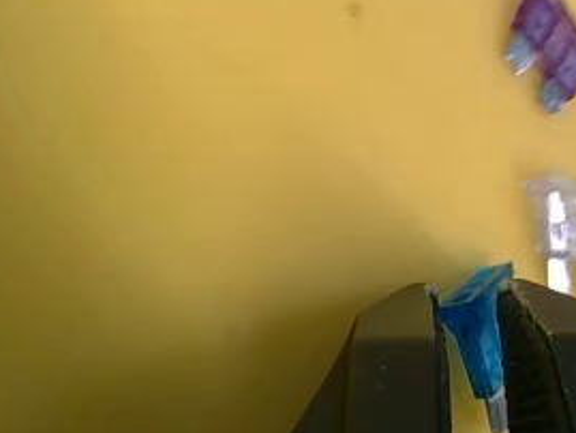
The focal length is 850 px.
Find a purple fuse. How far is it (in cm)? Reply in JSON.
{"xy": [549, 43], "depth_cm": 14.3}
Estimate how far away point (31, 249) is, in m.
0.075
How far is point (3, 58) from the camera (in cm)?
7.7
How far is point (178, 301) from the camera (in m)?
0.084
